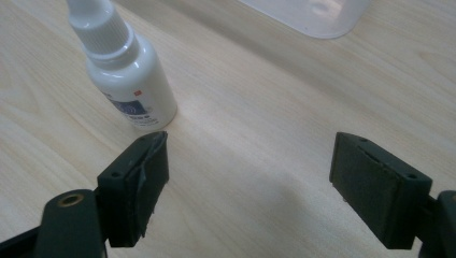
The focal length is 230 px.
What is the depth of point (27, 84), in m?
0.151
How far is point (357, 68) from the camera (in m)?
0.155
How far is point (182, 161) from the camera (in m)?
0.133
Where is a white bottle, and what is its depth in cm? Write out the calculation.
Position in the image: (126, 72)
Opposite edges: (94, 83), (143, 38)
Size in the image = sqrt((143 - 94)^2 + (83 - 38)^2) = 67 px
Real size: about 2.8 cm
Distance from the camera = focal length * real size / size in the image = 230 * 2.8 / 67 = 9.6 cm
